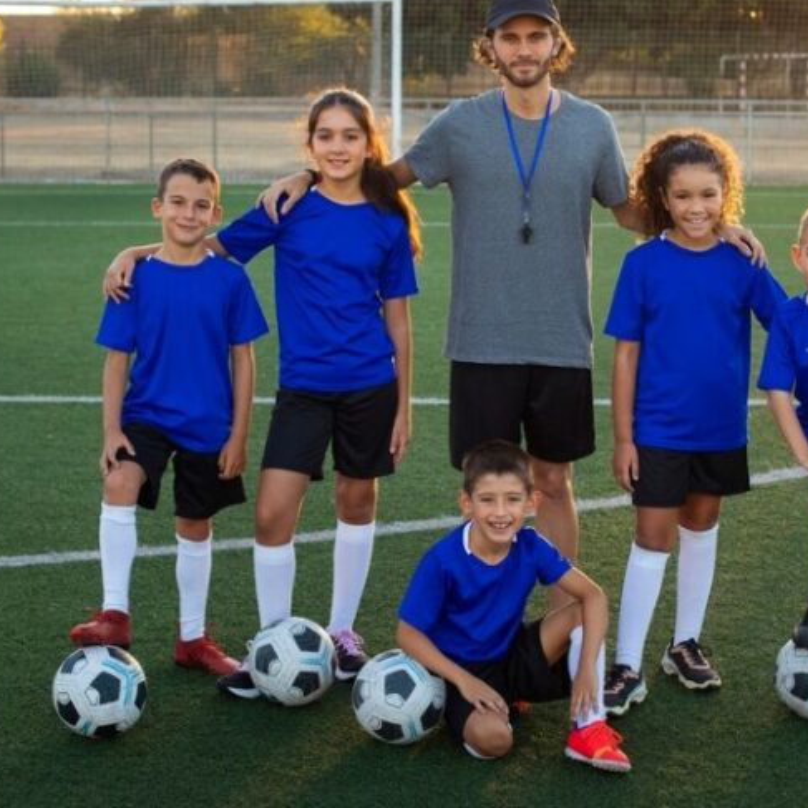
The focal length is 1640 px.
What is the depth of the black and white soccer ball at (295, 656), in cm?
421.9
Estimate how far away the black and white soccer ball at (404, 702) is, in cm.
394.1
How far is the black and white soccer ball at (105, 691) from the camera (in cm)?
399.8
